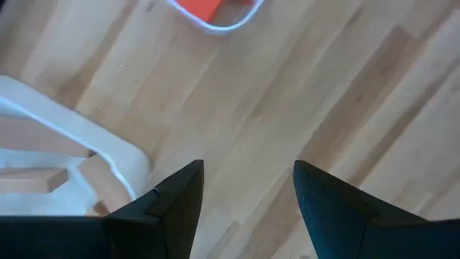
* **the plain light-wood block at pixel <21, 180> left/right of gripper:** left
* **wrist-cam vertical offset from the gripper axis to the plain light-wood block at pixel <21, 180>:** down: 6.1 centimeters
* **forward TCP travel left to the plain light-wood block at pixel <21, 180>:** 9.0 centimeters
